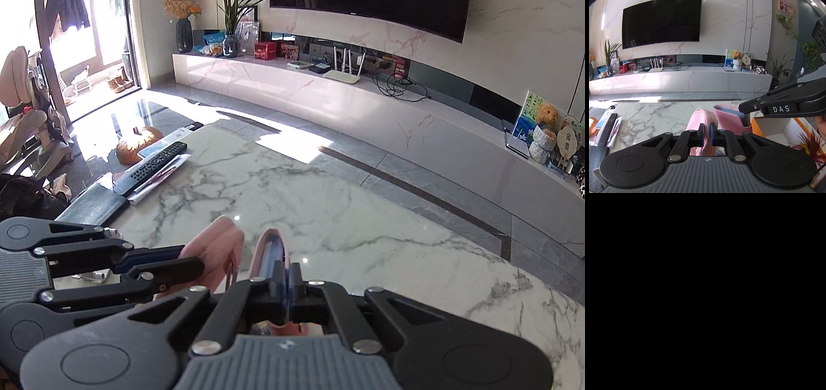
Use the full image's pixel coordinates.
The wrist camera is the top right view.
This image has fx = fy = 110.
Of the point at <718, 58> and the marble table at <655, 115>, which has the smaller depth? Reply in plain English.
The marble table at <655, 115>, it seems.
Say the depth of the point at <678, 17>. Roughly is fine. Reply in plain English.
The point at <678, 17> sits about 4 feet away.
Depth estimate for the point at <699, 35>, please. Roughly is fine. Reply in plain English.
Somewhere near 4 feet.
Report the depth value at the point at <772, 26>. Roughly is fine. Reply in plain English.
Roughly 4 feet.
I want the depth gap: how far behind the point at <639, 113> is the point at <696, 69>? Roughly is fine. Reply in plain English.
By about 3 feet.
